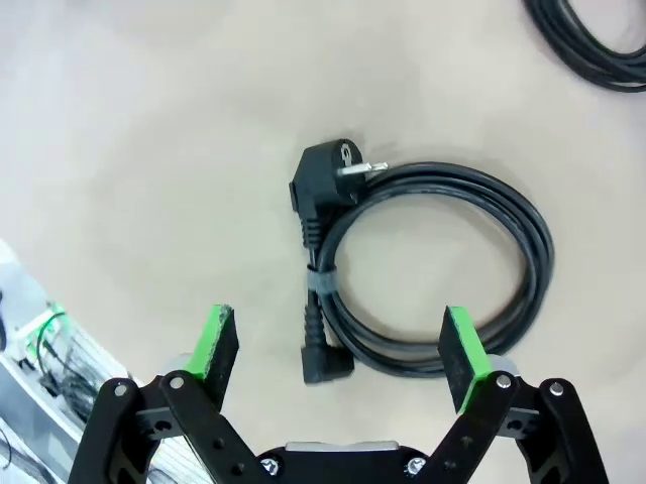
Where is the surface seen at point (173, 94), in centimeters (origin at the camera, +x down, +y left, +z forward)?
(-10.6, 10.2, 21.5)

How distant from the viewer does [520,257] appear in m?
0.208

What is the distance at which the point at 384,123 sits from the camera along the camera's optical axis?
200 mm

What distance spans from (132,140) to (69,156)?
0.252ft

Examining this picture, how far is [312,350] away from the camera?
0.220 metres

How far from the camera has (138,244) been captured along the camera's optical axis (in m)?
0.256

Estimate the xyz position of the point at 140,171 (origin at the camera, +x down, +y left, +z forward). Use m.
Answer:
(-0.058, 0.133, 0.237)

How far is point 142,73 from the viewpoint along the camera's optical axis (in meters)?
0.213

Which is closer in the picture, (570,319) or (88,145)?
(570,319)

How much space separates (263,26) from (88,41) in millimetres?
155

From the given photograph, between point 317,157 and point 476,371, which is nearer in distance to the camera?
point 476,371

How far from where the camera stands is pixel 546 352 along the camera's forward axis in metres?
0.224

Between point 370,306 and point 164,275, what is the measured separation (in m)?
0.156

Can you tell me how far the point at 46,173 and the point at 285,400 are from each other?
0.290 m

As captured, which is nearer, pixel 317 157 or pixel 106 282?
pixel 317 157

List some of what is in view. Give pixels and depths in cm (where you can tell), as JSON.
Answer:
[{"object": "tie", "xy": [321, 279]}, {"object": "coiled cable", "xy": [444, 180]}, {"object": "table", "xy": [141, 141], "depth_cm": 22.9}]

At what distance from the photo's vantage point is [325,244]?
0.211 m

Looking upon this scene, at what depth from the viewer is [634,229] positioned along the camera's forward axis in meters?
0.185
